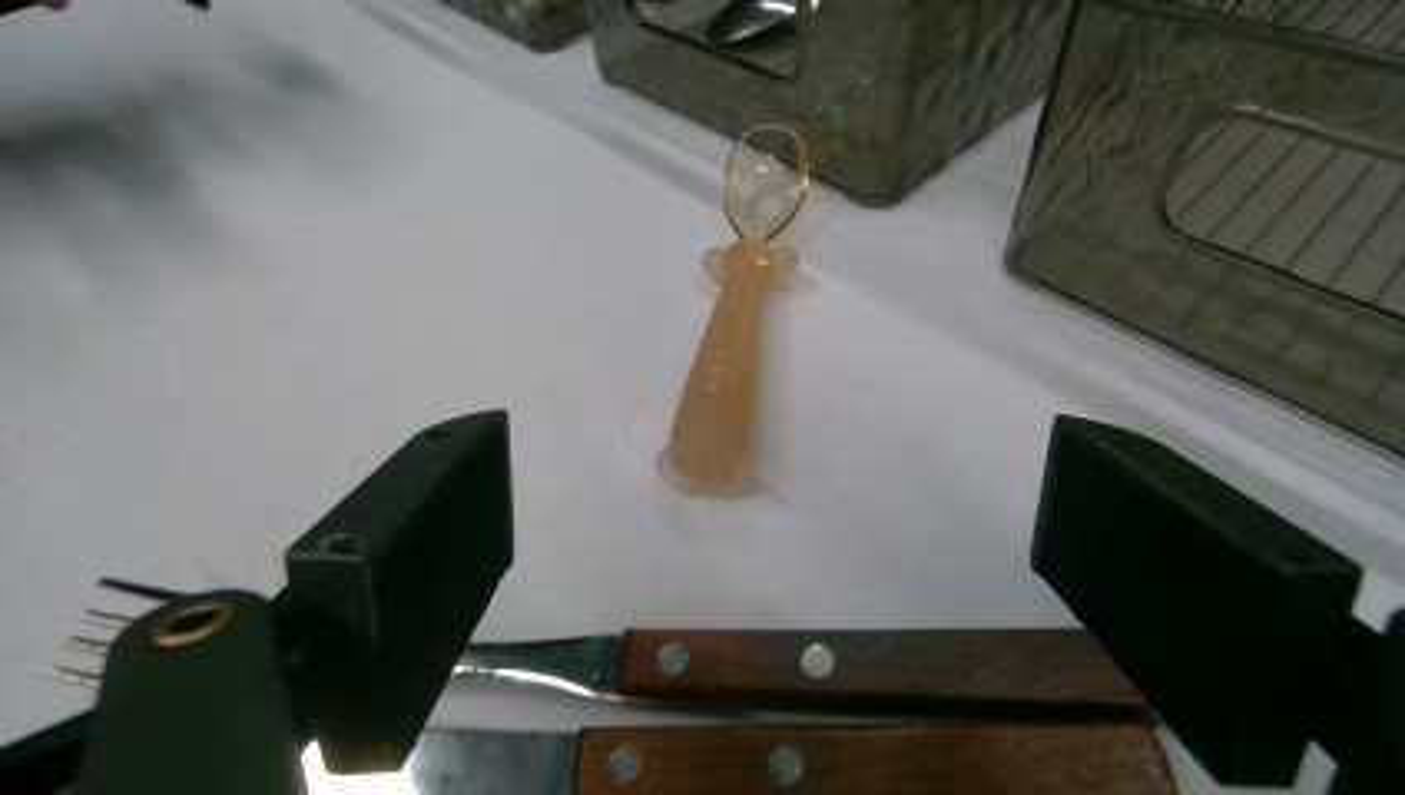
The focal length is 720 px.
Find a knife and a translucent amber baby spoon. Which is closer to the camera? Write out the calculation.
Knife: pixel (896, 670), depth ≈ 12.9 cm
Translucent amber baby spoon: pixel (704, 458), depth ≈ 15.8 cm
Compare the depths: 12.9 < 15.8
Closer to the camera: knife
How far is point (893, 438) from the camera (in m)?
0.171
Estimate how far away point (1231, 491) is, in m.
0.072
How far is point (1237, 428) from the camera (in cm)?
16.5
